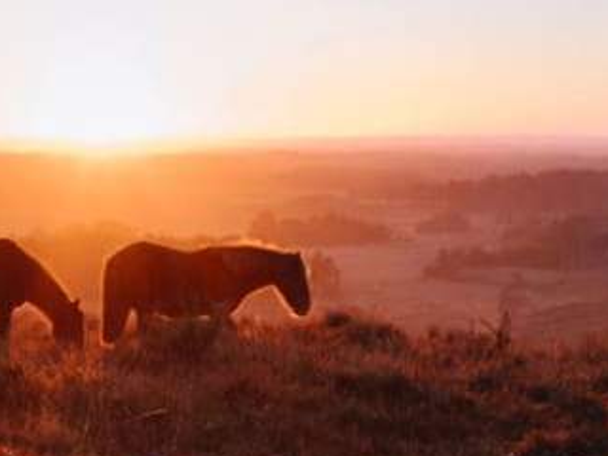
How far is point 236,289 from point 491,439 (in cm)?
642

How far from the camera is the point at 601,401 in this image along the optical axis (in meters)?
13.9

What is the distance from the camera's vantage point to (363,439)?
1132 cm

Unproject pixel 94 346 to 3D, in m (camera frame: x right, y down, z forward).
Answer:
(-3.02, 1.72, 15.98)

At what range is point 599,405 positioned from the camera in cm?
1352

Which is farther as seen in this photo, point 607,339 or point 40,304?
point 607,339

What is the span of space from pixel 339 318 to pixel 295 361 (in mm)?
5454

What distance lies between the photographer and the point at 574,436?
11724mm

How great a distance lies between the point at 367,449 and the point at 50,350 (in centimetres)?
569

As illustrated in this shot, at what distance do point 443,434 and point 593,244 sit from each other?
233 ft

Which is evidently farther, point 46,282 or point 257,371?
point 46,282

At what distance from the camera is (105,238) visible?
2149 inches

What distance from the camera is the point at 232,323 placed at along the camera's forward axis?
17.5m

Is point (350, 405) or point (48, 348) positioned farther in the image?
point (48, 348)

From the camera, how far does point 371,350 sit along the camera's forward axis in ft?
55.0

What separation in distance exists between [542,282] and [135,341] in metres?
56.5

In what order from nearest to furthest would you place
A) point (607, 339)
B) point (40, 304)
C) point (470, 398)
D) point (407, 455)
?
point (407, 455)
point (470, 398)
point (40, 304)
point (607, 339)

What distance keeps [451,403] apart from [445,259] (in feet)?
207

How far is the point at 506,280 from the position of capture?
233 feet

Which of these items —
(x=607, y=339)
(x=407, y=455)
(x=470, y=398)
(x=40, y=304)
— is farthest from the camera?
(x=607, y=339)

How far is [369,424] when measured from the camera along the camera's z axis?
11.9 metres

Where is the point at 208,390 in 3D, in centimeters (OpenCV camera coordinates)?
(-107, 180, 1249)

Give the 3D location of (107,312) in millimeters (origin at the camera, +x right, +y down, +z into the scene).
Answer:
(-2950, 1278, 16711)
